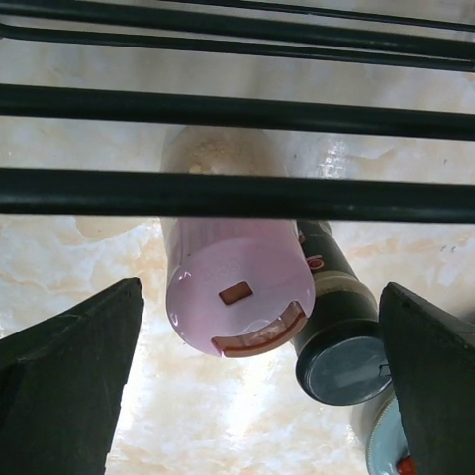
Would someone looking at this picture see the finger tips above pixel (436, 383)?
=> Yes.
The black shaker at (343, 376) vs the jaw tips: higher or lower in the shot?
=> Lower.
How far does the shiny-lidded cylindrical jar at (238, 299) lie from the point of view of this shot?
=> 5.2 inches.
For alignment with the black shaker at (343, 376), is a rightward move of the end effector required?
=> Yes.
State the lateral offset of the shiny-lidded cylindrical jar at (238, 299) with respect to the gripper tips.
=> 0.2 inches to the left.
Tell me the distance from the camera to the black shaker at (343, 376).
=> 6.2 inches.
